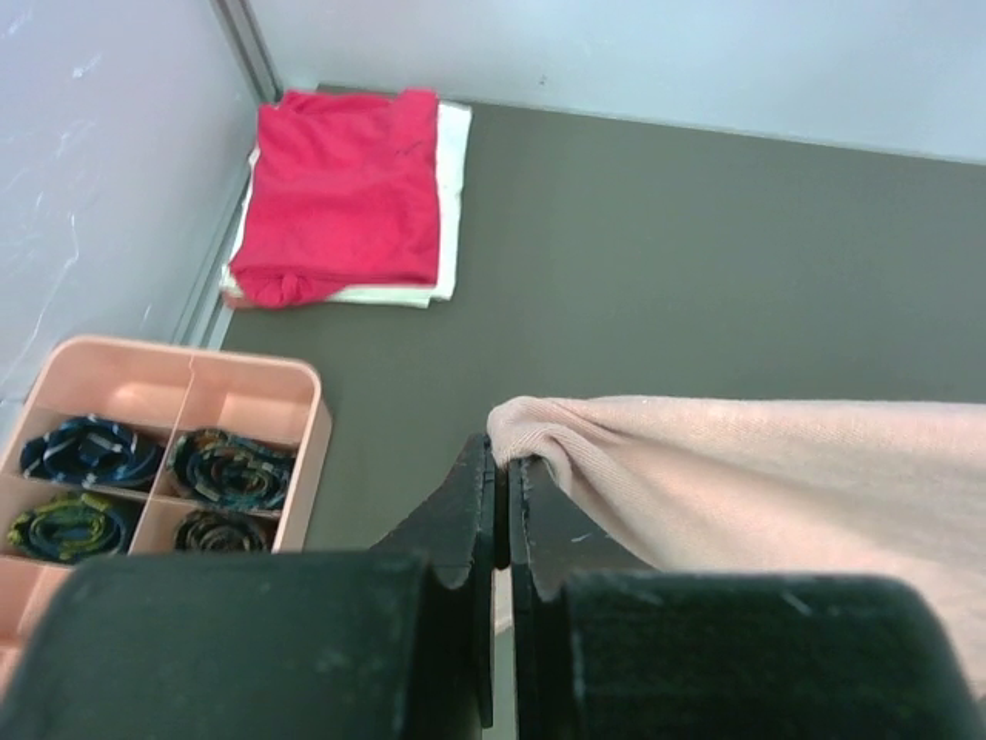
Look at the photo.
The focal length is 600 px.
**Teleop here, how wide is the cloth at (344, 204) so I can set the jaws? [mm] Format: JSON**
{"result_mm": 190}

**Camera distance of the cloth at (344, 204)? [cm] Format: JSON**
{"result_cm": 59.8}

